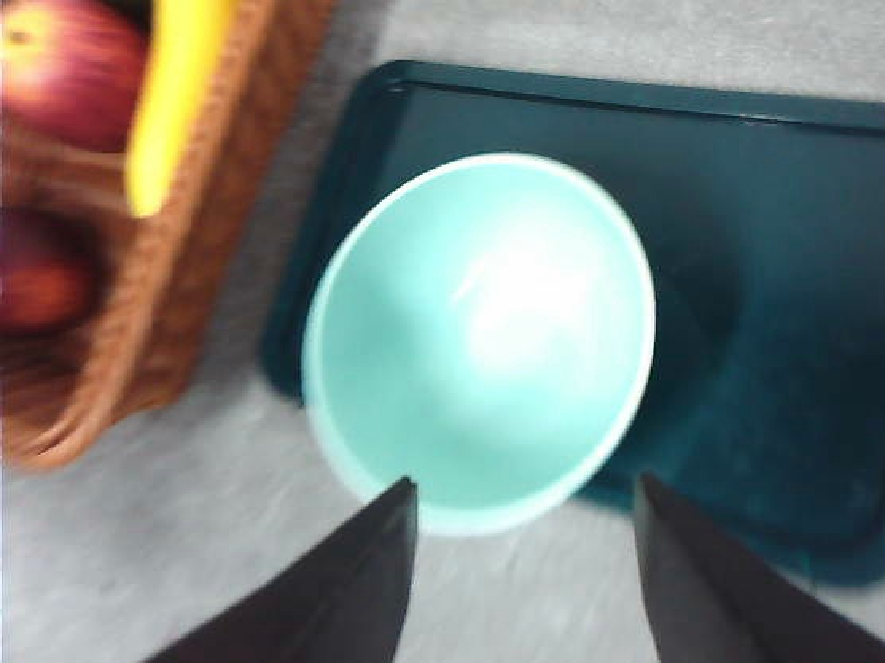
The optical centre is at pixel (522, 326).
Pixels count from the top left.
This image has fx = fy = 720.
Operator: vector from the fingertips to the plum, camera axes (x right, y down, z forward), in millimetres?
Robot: [-217, -53, 200]
